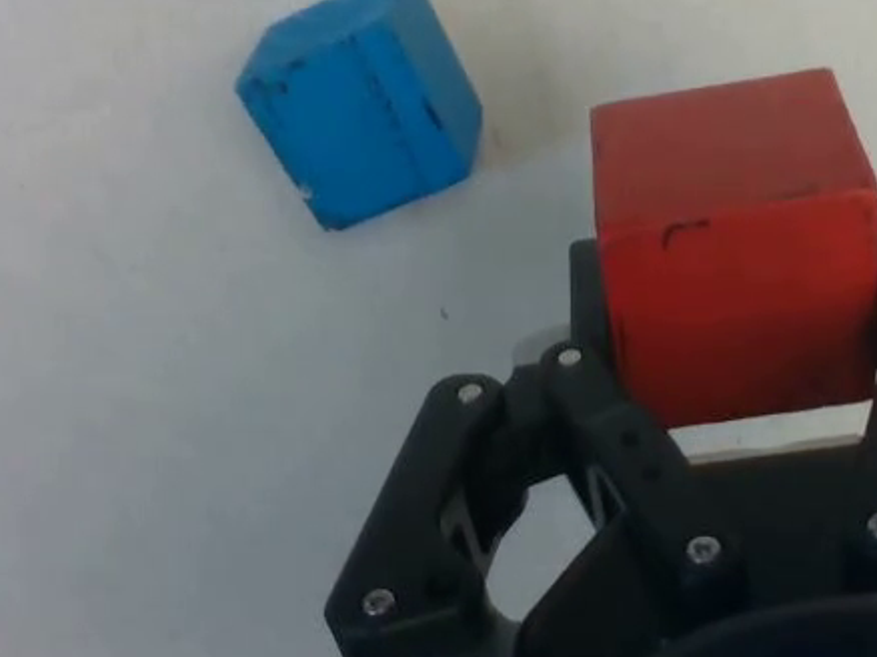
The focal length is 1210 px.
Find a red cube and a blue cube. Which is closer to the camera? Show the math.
Red cube: at (737, 247), depth ≈ 18.8 cm
Blue cube: at (361, 99), depth ≈ 33.6 cm
Depths: 18.8 < 33.6
Answer: red cube
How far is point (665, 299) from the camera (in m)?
0.194
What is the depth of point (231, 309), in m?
0.434
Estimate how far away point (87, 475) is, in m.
0.479
